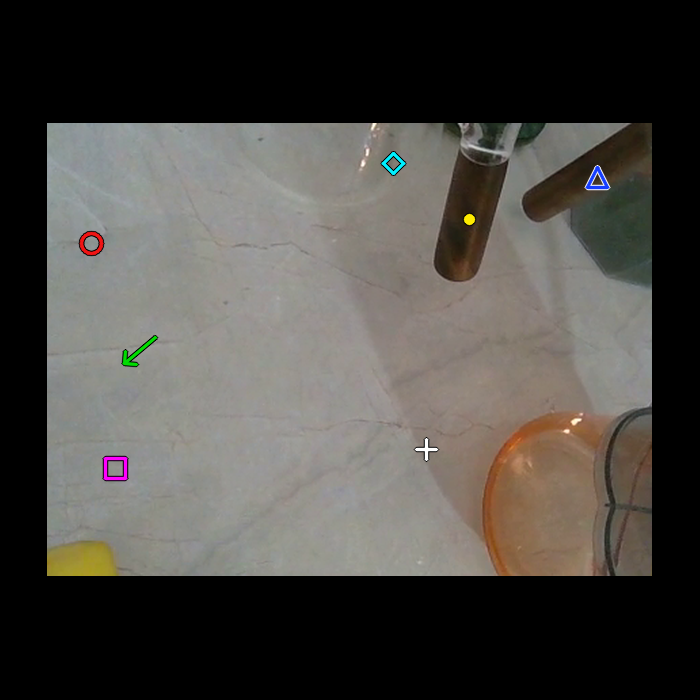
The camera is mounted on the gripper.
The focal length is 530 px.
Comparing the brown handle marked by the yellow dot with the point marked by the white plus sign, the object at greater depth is the point marked by the white plus sign.
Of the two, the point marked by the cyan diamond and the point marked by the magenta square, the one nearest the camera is the point marked by the magenta square.
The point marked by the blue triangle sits 24.9 cm from the camera.
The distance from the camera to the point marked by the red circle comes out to 23.7 cm.
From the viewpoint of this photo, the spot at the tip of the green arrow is 22.8 cm away.
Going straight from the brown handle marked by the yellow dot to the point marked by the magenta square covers 17.6 cm.
